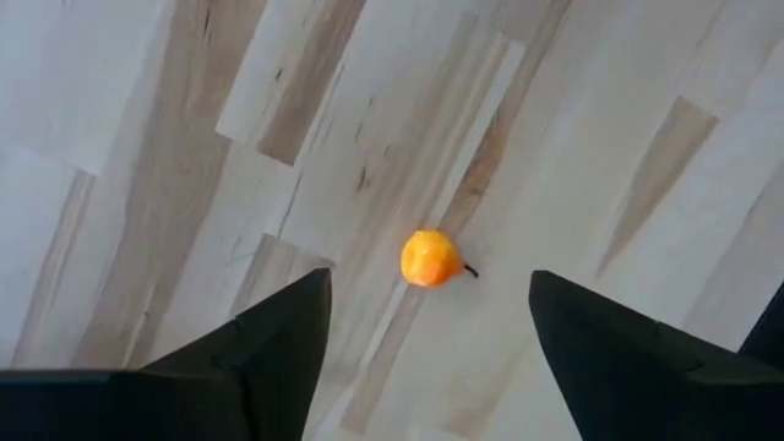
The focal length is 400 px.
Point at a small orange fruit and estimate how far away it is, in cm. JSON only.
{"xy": [429, 259], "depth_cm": 20.7}
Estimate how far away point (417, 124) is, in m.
0.22
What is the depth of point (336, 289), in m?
0.23
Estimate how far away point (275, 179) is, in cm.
21.4
